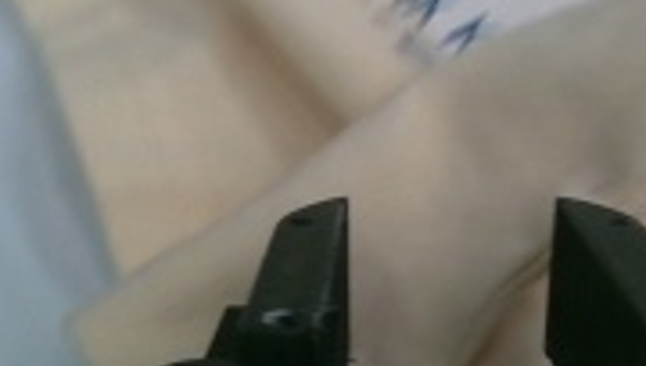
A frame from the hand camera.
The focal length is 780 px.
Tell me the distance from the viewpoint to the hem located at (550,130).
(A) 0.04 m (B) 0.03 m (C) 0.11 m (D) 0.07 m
C
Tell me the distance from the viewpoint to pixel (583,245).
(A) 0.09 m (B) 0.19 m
A
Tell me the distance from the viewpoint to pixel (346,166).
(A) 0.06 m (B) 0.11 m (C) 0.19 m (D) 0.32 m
B
